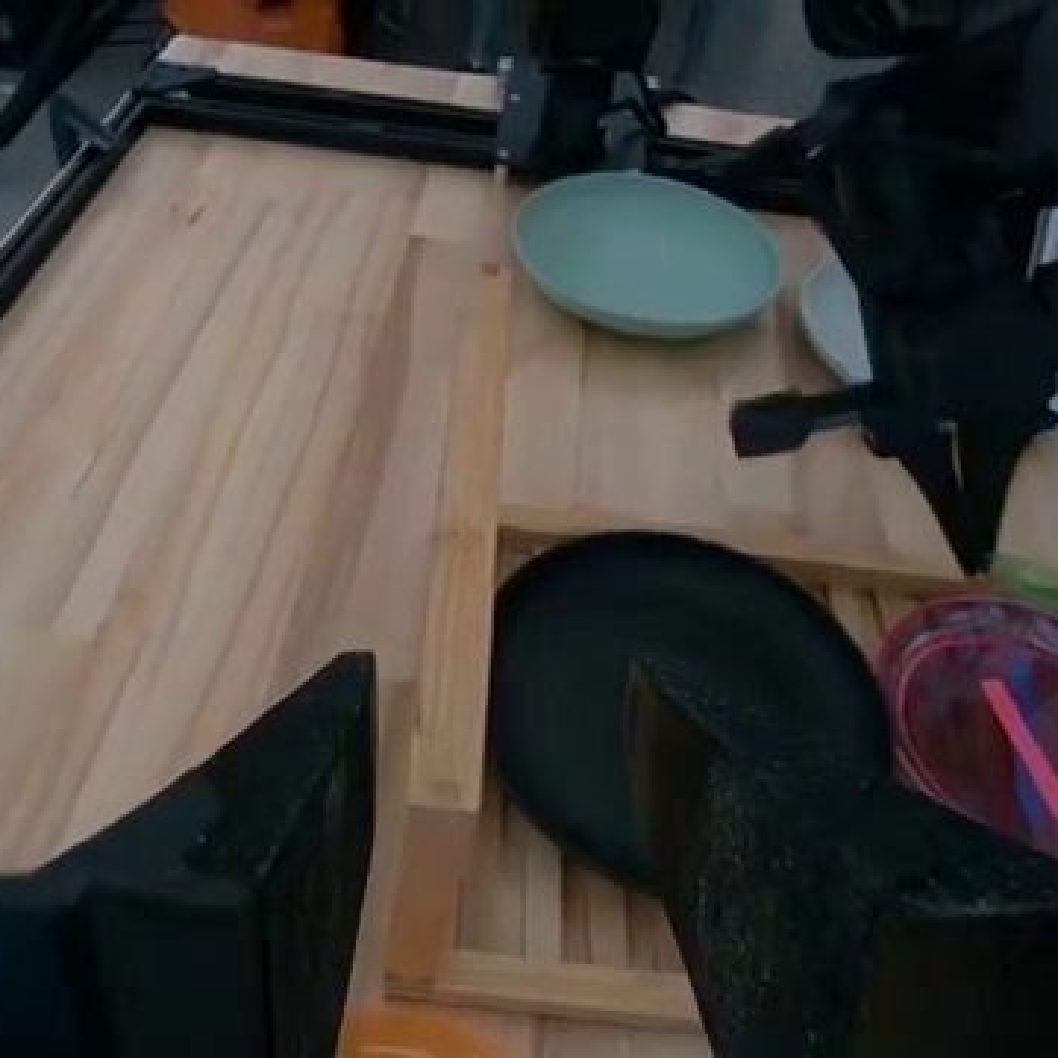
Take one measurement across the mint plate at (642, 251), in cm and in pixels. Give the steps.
Actual size ≈ 19.8 cm
Edge pixels: (512, 226), (779, 286)
Apparent size = √((779 − 512)² + (286 − 226)²) = 274 px
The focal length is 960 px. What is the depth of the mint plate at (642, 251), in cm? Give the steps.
Depth = focal length × actual size / apparent size = 960 × 19.8 / 274 = 69.4 cm
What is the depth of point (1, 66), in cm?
262.7
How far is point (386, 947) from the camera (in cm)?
34.0
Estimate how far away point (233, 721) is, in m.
0.44
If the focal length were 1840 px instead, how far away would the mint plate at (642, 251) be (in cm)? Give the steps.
Depth = focal length × actual size / apparent size = 1840 × 19.8 / 274 = 133.0 cm
